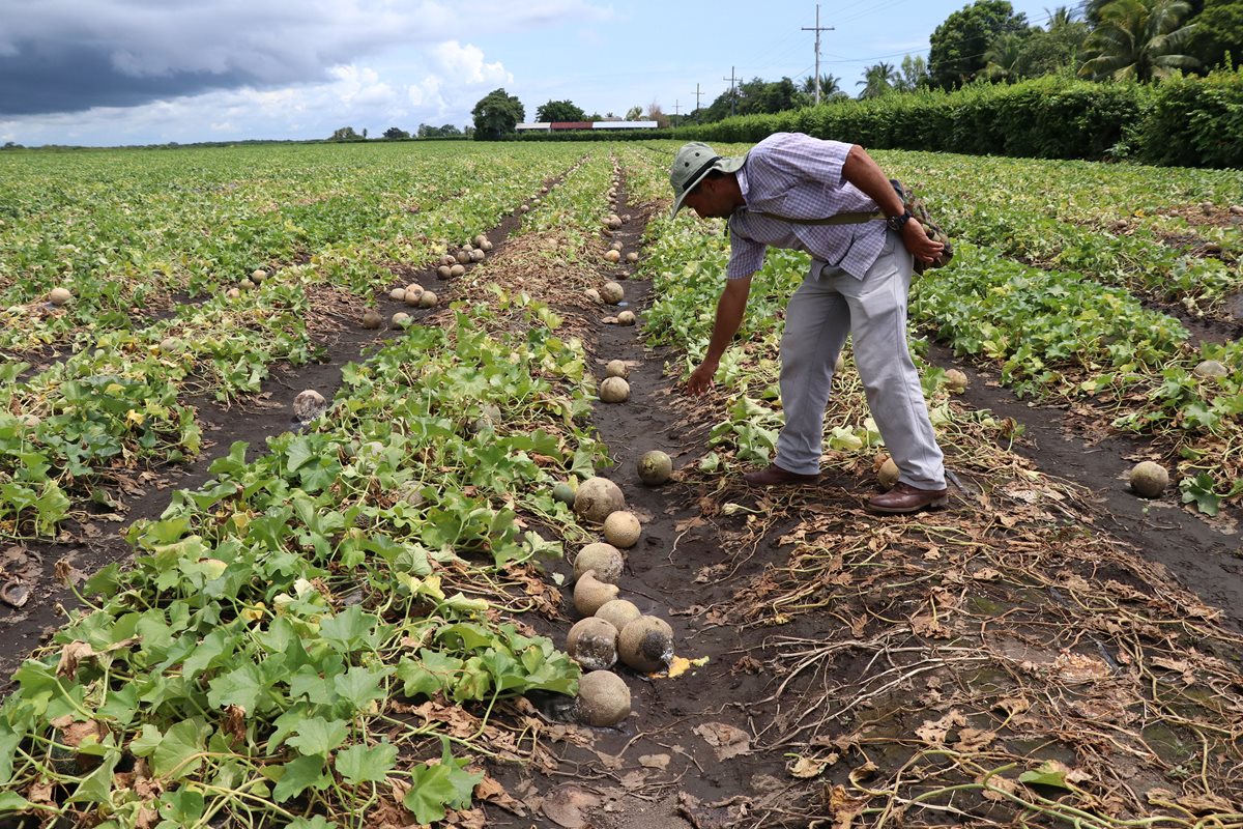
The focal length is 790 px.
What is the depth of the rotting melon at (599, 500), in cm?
452.3
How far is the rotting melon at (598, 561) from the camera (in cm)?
394.1
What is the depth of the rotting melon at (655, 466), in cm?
515.2
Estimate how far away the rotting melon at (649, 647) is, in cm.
341.4
